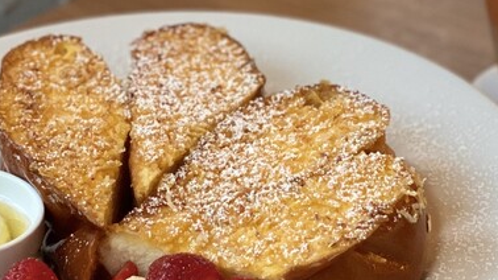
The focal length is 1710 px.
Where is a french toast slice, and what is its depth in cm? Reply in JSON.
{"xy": [293, 210], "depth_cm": 70.2}
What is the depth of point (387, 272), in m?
0.678
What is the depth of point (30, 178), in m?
0.740
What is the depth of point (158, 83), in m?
0.806
